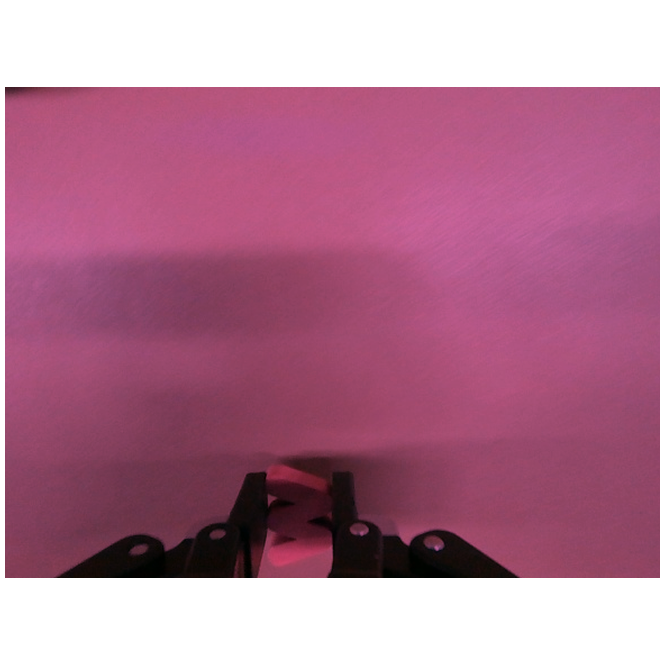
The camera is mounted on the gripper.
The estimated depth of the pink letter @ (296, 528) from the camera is 15cm.
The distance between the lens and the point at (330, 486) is 15cm.
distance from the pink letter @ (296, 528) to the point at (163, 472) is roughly 6cm
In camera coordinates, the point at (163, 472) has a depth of 17cm.
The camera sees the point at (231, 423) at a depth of 17cm.
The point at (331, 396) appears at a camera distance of 17cm.
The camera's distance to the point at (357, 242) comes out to 16cm.
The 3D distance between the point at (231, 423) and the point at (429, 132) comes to 13cm.
